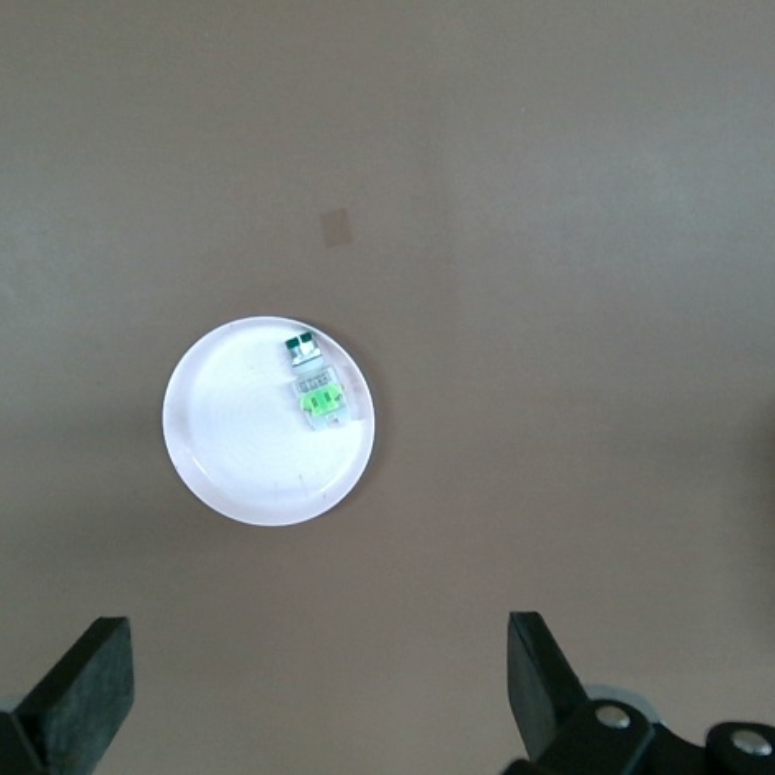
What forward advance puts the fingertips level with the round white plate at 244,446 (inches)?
Looks like 16.1 in.
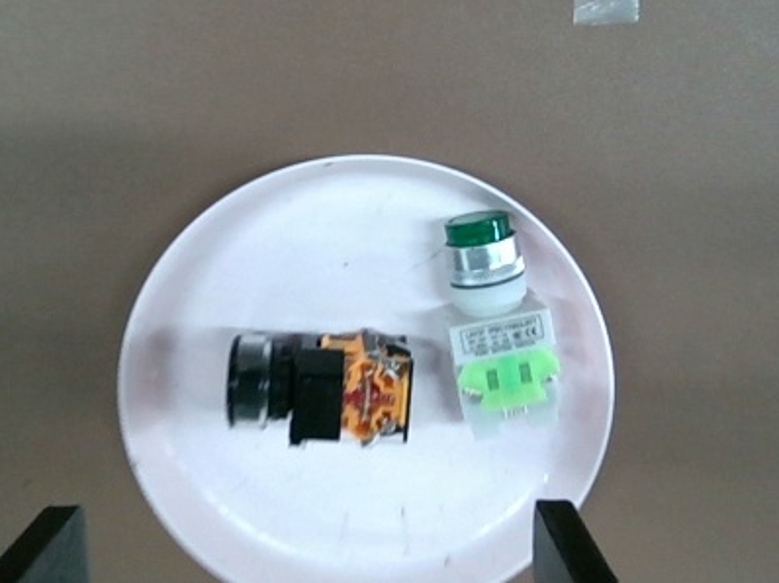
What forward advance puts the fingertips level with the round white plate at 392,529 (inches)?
Looks like 5.6 in.
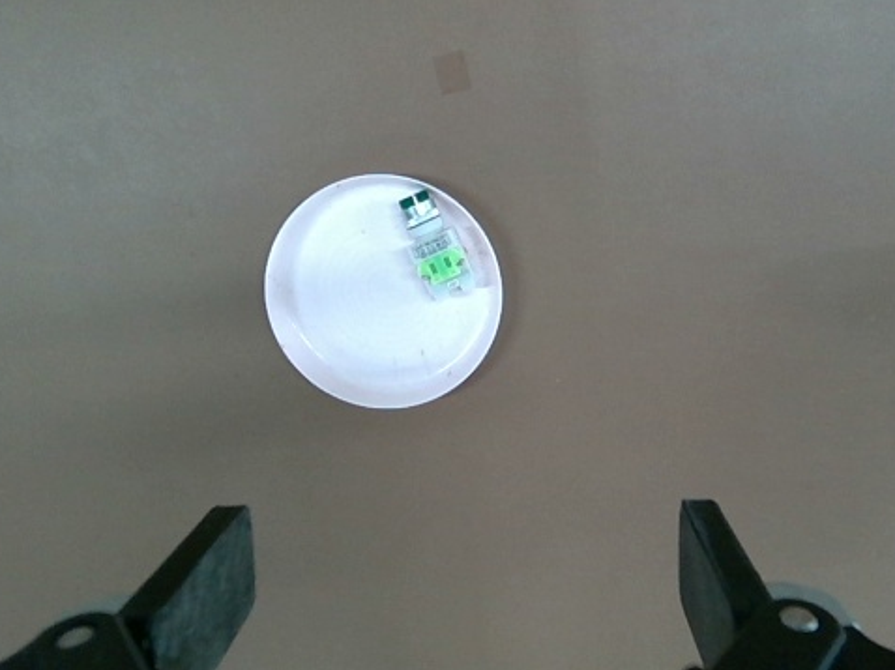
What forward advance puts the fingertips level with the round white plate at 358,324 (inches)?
Looks like 16.3 in.
